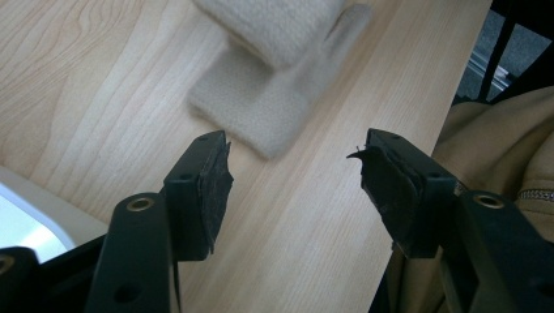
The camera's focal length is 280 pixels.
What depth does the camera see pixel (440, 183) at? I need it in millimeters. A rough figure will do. 74
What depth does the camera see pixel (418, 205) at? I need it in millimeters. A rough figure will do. 76
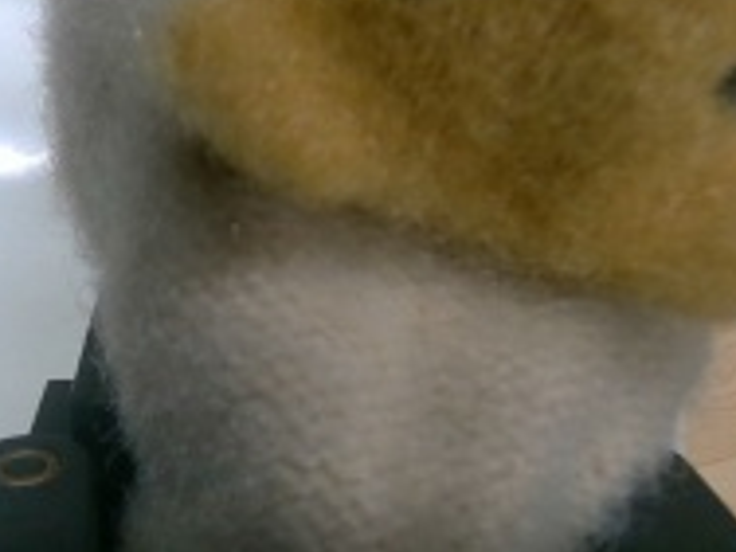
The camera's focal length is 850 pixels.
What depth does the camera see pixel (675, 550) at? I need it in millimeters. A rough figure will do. 71
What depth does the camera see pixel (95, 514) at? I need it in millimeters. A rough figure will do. 69
